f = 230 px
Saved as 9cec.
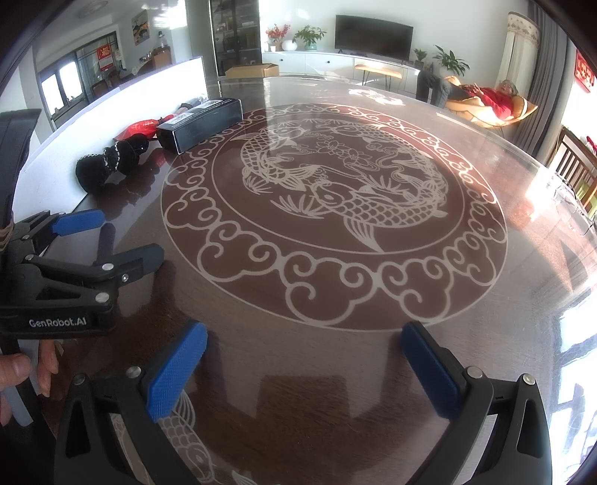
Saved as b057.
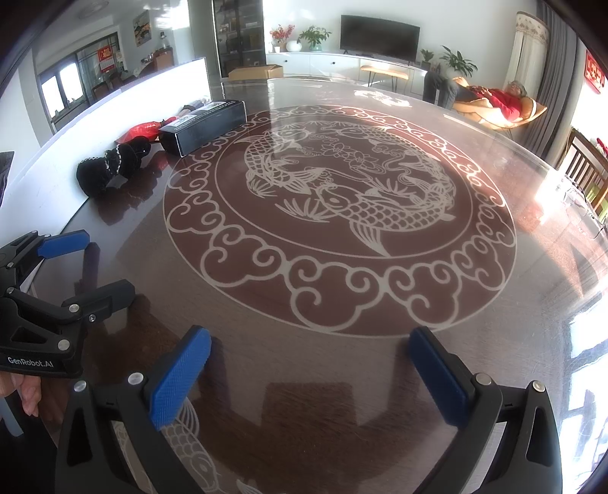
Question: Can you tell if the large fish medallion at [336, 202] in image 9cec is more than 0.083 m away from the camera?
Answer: Yes.

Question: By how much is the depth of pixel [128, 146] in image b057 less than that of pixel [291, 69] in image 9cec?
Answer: 1.977 m.

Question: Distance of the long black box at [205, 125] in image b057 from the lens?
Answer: 0.218 m.

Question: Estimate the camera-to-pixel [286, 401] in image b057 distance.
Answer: 0.095 m.

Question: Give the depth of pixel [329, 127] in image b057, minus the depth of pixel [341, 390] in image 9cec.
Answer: 0.154 m.

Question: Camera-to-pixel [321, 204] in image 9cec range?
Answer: 0.166 m.

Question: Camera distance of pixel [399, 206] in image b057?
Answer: 0.168 m.

